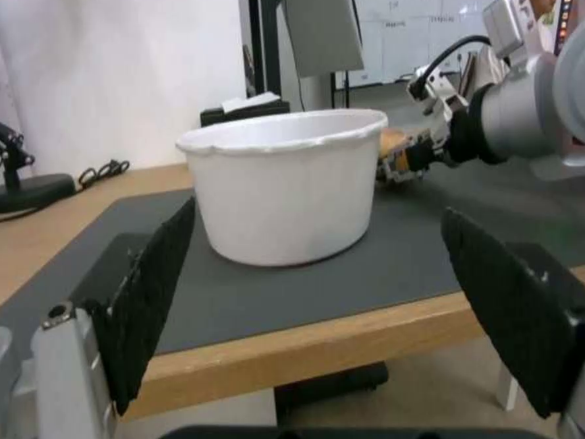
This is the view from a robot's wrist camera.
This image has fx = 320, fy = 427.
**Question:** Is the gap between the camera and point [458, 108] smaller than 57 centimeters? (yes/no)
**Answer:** yes

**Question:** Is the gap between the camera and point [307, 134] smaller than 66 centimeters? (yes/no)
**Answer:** yes

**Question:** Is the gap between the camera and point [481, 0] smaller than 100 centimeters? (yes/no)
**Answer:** no

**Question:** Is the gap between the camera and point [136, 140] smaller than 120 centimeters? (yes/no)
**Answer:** yes

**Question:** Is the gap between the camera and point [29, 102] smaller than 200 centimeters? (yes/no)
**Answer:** yes

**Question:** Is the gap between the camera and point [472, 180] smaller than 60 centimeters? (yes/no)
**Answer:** yes

